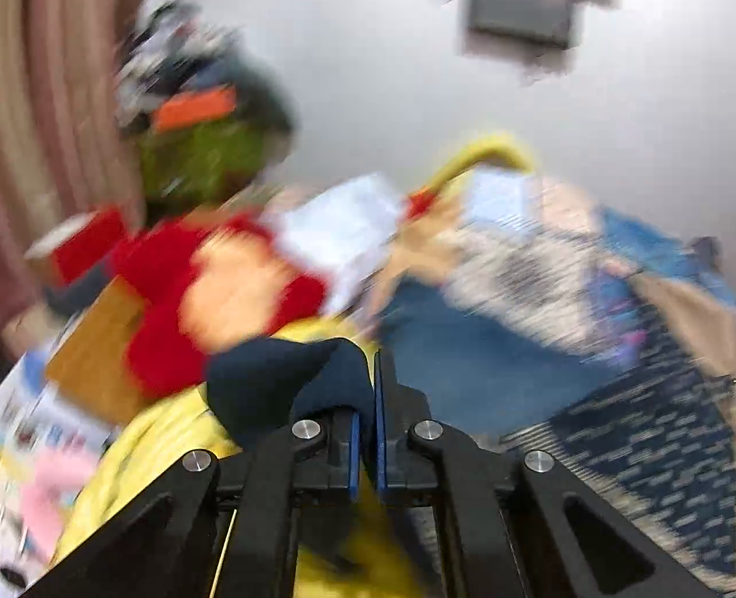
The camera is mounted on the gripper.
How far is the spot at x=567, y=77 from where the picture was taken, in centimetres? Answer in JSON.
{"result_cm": 97.9}
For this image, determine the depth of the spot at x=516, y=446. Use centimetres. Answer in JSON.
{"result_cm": 28.4}
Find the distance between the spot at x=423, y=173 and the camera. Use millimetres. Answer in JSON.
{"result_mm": 1407}
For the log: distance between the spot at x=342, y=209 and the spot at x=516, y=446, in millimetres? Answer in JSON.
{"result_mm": 646}
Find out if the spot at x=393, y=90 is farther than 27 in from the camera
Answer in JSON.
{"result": true}
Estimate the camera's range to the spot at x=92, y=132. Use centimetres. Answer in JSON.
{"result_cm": 98.9}
